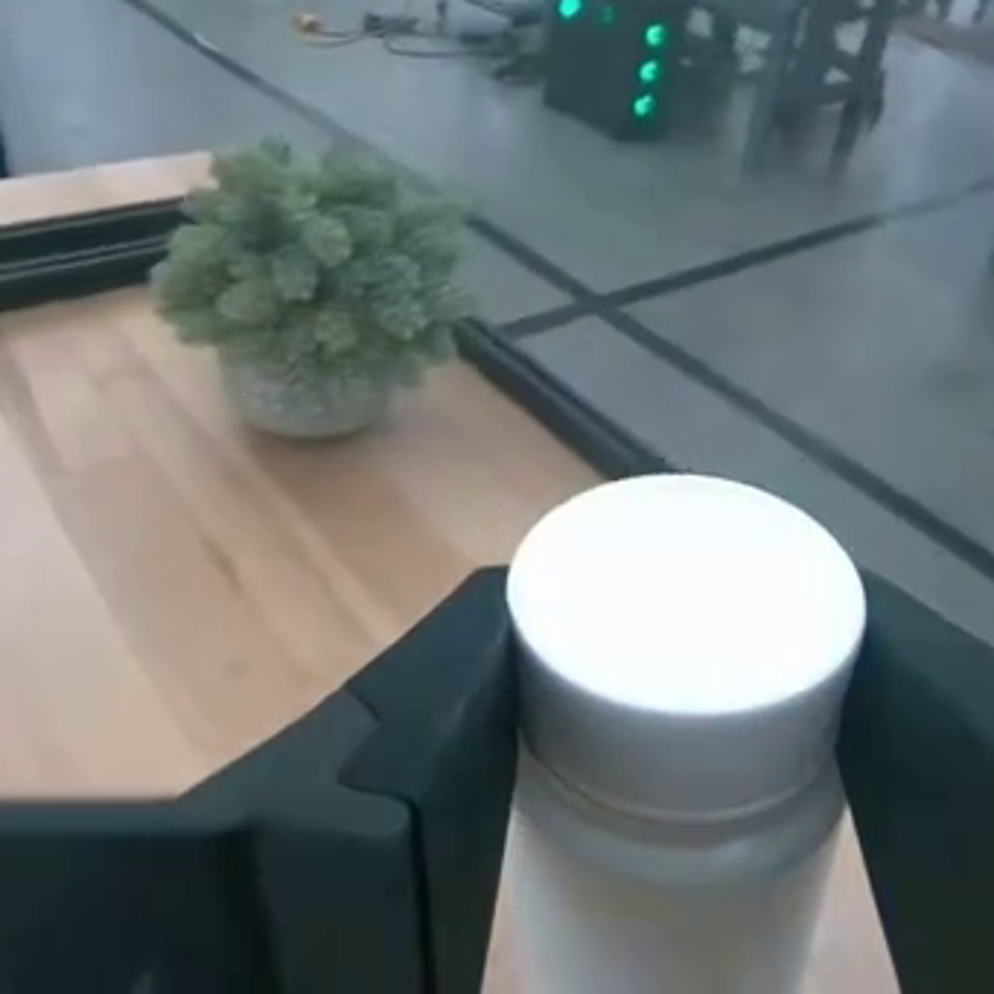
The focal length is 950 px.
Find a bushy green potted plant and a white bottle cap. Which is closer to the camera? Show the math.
Bushy green potted plant: pixel (301, 281), depth ≈ 40.9 cm
White bottle cap: pixel (683, 587), depth ≈ 9.5 cm
Compare the depths: 9.5 < 40.9
Closer: white bottle cap
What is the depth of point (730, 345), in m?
2.49
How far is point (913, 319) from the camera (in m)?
2.73
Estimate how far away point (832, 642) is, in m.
0.09
